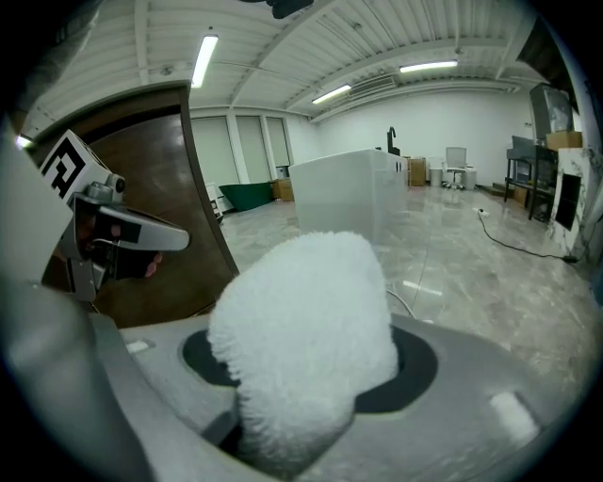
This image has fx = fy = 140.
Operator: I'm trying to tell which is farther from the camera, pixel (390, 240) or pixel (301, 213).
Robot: pixel (301, 213)
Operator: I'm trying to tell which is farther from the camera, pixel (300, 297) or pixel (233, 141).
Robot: pixel (233, 141)
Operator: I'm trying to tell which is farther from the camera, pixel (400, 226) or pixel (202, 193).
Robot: pixel (400, 226)
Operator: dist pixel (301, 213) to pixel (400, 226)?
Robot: 0.822 metres
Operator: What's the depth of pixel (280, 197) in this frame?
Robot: 3.478 metres
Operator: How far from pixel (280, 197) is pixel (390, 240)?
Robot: 3.053 metres
